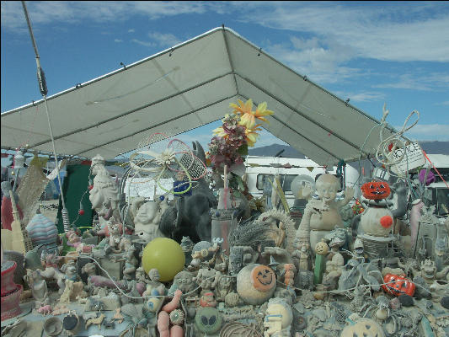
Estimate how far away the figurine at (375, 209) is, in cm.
150.0
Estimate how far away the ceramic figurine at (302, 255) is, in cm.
142.0
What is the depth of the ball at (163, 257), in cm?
136.0
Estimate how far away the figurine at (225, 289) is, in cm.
123.0
